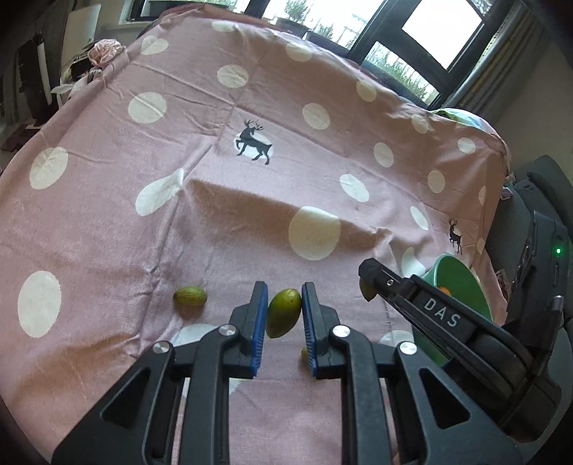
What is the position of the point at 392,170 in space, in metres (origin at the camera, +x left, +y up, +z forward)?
(-0.260, 0.159, 0.484)

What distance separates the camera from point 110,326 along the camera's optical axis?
0.106m

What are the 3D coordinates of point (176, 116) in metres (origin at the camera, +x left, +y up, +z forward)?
(0.176, 0.186, 0.281)

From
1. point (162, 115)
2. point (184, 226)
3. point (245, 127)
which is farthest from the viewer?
point (245, 127)

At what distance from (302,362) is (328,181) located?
28.1cm

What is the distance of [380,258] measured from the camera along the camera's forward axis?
266 mm

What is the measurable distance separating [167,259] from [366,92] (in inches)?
22.29

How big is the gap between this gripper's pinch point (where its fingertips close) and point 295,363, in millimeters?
95

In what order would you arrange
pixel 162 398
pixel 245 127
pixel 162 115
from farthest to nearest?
pixel 245 127 > pixel 162 115 > pixel 162 398

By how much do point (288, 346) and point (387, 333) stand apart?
0.111m

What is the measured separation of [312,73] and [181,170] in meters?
0.395

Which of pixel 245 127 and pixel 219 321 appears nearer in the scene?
pixel 219 321

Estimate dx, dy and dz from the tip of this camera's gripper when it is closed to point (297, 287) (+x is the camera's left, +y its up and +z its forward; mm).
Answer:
(-12, -21, 96)

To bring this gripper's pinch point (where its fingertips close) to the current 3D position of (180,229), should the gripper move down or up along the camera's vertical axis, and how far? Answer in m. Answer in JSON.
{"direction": "up", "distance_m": 0.039}

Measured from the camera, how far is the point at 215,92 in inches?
12.82

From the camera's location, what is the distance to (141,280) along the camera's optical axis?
0.138 m

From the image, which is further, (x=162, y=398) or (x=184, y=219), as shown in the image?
(x=184, y=219)

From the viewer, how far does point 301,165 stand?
0.354 metres

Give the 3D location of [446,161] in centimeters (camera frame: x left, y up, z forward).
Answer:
(-47.6, 21.6, 50.3)

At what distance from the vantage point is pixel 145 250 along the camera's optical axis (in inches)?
6.05

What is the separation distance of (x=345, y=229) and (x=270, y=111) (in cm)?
27.3

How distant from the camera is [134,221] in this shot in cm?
18.2

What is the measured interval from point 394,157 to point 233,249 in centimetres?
48.1

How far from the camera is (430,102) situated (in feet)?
3.386

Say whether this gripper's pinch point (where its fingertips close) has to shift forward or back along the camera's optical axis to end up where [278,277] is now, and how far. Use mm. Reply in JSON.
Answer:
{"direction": "forward", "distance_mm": 94}

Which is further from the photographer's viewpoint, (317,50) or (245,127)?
(317,50)

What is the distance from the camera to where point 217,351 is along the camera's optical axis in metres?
0.066
